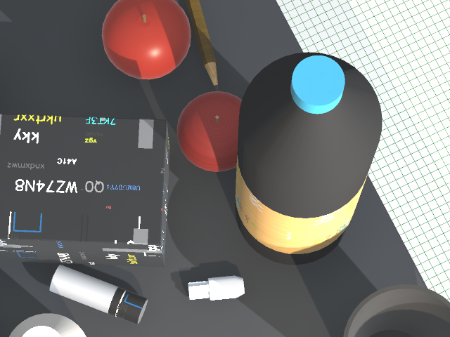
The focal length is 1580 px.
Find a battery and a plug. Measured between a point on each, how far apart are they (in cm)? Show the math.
Battery: pixel (98, 294), depth ≈ 115.6 cm
Plug: pixel (217, 288), depth ≈ 116.7 cm
Offset across the image ≈ 8.7 cm
Depth offset = 116.7 - 115.6 = 1.1 cm
Straight-line distance = √(offset across the image² + depth offset²) = √(8.7² + 1.1²) = 8.8 cm
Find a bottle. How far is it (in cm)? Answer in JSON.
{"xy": [304, 155], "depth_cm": 93.7}
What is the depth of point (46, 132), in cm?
112.6
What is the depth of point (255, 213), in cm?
107.8
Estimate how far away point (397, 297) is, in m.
1.09
